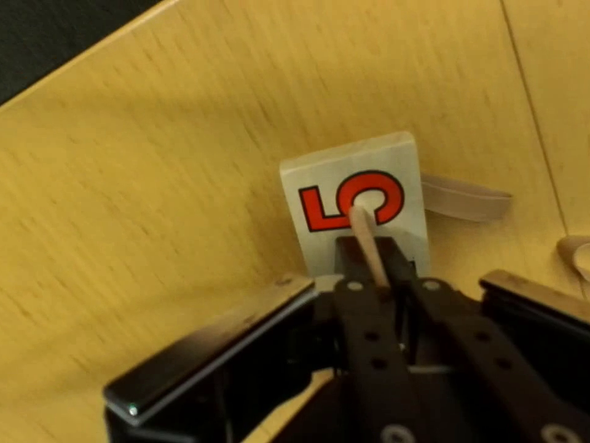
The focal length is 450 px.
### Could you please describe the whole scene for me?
A pale rectangular block printed with the number 5 lies on a yellowish wood-grain surface, with a dark gripper reaching in from the bottom. Beige strip-like pieces are visible near the block and at the right edge. The upper left corner beyond the surface is dark.

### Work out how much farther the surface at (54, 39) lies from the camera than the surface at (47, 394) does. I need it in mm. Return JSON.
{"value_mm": 609}

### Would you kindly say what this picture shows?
A dark gripper reaches over a pale block marked with a number on a wooden surface.

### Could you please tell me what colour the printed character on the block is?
Red with a dark outline

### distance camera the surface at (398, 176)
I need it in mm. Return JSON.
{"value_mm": 177}

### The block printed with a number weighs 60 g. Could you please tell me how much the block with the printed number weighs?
60 g

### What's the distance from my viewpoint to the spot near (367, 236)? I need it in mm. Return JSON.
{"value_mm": 168}

